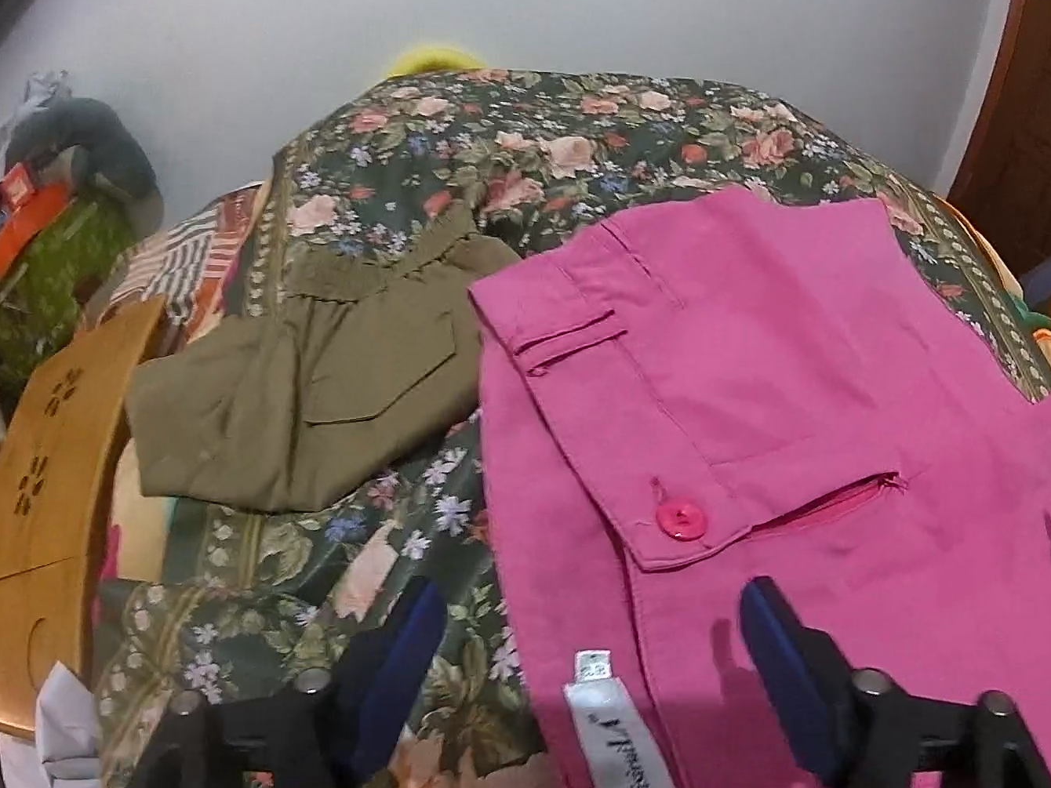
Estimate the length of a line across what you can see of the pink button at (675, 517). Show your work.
True span ~ 1.8 cm
Opposite edges: (657, 509), (706, 531)
Apparent span = sqrt((706 - 657)**2 + (531 - 509)**2) = 54 px
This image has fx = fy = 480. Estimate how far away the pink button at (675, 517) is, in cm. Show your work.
Depth = focal length * true span / apparent span = 480 * 1.8 / 54 = 16.0 cm
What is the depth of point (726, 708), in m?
0.119
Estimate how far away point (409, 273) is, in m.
0.317
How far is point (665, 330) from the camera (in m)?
0.206
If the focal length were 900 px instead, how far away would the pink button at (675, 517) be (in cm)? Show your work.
Depth = focal length * true span / apparent span = 900 * 1.8 / 54 = 30.0 cm
